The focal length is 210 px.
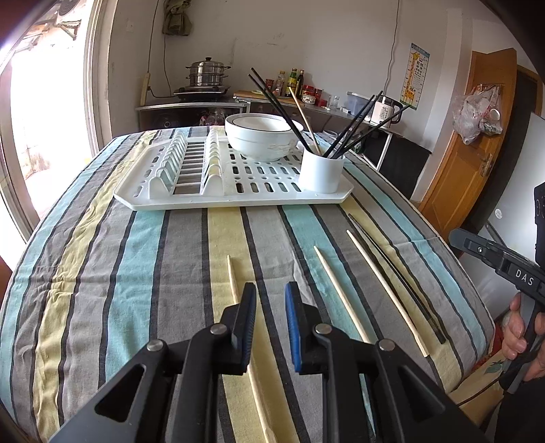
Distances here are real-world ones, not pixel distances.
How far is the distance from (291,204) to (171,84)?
5.568 ft

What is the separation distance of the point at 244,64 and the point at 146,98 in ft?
2.545

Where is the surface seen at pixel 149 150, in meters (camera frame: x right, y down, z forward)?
(-0.265, -0.186, 0.383)

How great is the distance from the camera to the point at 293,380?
0.437 ft

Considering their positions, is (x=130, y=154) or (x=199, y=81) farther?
(x=199, y=81)

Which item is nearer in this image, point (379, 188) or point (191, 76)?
point (379, 188)

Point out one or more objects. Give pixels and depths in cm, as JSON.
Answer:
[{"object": "white bowl", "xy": [261, 135], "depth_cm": 32.2}, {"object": "white drying rack", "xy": [218, 198], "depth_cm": 27.7}, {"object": "white cup", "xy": [322, 172], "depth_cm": 30.1}, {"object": "wooden chopstick", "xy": [233, 278], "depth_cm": 19.7}]

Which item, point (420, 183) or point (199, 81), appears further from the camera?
point (420, 183)

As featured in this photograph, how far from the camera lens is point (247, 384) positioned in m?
0.127

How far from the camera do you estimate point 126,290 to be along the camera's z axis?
0.541 feet

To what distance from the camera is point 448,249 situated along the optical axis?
0.961ft

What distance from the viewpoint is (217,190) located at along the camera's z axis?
10.90 inches

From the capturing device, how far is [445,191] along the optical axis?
1.375m

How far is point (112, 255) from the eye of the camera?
18.9 cm

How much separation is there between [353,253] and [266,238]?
0.367 ft

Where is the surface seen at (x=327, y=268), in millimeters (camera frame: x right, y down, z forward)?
(64, 37, 222)

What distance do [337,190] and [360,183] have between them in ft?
0.387

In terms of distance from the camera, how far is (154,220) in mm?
241
